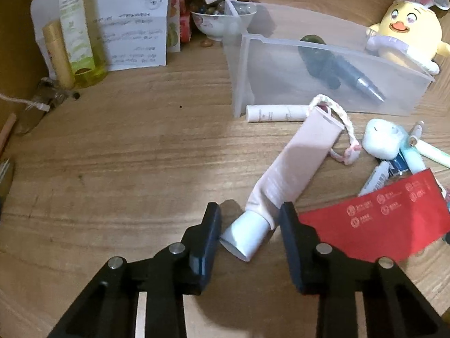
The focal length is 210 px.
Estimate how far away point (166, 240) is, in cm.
11.7
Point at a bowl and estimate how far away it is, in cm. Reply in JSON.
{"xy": [214, 20], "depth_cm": 25.6}
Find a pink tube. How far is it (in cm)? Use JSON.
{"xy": [296, 164], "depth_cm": 14.2}
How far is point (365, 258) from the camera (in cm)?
10.8
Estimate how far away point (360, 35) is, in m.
0.29
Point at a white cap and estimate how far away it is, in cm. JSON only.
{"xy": [246, 238], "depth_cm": 10.7}
